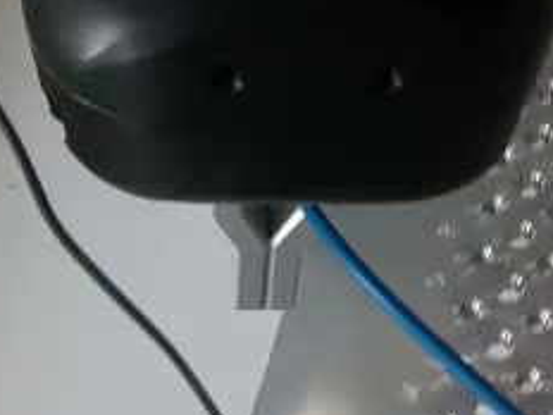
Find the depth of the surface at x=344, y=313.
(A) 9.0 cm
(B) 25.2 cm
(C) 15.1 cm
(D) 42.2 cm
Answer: (B) 25.2 cm
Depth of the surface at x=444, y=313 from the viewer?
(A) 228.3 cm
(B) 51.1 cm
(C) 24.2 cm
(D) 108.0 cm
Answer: (C) 24.2 cm
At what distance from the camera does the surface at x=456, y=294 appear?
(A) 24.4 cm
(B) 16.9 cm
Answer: (A) 24.4 cm
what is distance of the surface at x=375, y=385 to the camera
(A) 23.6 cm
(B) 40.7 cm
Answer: (A) 23.6 cm
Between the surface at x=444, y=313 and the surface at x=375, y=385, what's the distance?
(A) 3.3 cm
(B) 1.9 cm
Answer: (A) 3.3 cm
